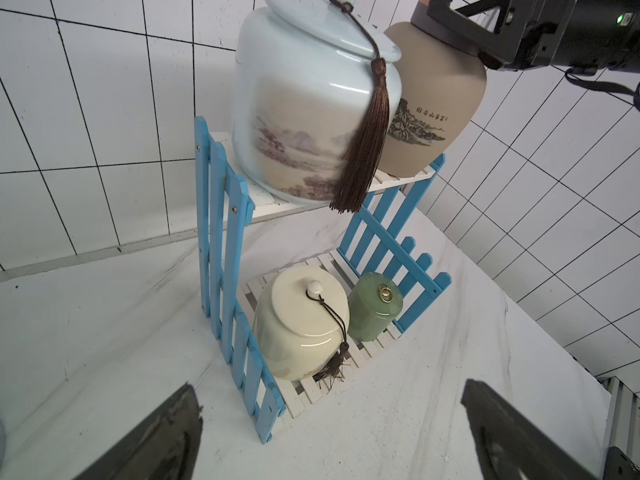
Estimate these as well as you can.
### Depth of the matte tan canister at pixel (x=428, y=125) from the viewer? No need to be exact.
259 millimeters

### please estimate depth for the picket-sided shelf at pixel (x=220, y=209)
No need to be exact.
245 millimeters

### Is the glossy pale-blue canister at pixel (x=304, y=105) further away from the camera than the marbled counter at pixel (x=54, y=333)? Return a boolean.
false

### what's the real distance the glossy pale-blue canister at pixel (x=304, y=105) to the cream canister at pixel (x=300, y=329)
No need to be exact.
222 millimeters

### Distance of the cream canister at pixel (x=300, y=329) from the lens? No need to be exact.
304 millimeters

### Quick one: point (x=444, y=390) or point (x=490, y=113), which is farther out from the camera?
point (x=490, y=113)

